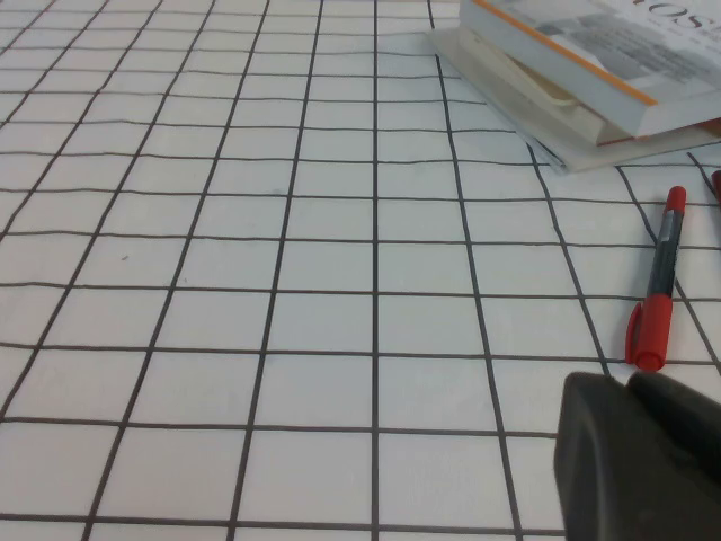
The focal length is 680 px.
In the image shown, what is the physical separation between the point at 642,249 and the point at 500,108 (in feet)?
0.494

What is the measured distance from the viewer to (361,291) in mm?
324

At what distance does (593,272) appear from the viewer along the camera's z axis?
332 millimetres

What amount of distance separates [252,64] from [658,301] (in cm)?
33.9

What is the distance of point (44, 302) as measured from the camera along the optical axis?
320 mm

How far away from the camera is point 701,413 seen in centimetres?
10.0

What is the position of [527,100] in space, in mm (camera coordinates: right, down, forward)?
(113, -116, 446)

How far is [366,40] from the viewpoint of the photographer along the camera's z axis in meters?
0.545

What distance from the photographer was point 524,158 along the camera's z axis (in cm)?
41.2

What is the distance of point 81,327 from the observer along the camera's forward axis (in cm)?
30.7

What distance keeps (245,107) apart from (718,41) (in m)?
0.310

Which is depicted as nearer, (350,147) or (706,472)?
(706,472)

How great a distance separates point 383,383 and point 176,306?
0.347 feet

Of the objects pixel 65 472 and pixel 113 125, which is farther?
pixel 113 125

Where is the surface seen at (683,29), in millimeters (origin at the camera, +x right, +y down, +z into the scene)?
(218, -165, 455)

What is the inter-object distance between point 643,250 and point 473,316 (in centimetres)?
10.2

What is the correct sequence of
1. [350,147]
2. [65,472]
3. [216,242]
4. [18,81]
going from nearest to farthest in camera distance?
[65,472]
[216,242]
[350,147]
[18,81]

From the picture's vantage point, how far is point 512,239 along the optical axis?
35.2 centimetres

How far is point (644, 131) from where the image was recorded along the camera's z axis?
0.381m

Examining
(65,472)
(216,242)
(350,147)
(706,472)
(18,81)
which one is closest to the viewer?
(706,472)

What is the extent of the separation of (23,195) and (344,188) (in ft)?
0.589

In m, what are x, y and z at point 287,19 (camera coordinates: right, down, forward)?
(-0.055, -0.219, 0.579)

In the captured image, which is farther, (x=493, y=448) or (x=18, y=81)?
(x=18, y=81)
